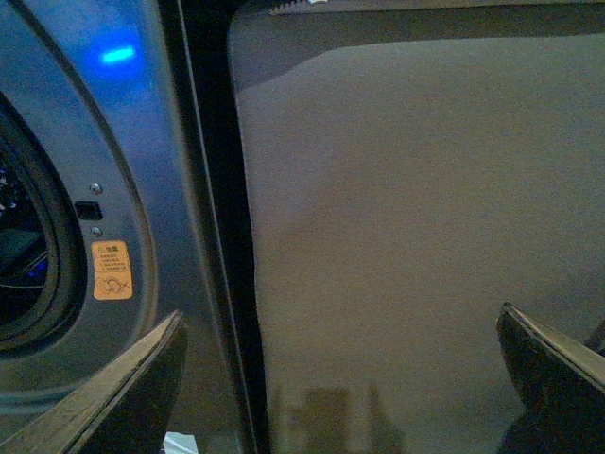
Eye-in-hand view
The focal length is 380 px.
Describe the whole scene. A dim view shows part of a front-loading machine on the left, with a round dark door opening and an orange label on its front. A large, plain grey panel fills most of the rest, with a dark gap between the two. Two gripper fingers reach in from the lower corners.
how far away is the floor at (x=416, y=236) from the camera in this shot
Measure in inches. 11.5
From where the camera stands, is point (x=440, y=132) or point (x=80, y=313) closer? point (x=440, y=132)
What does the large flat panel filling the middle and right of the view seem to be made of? It seems to be made of smooth grey metal.
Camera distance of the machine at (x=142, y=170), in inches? 10.4
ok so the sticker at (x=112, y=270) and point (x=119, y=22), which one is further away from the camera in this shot sticker at (x=112, y=270)
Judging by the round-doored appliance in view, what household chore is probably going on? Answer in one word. Laundry
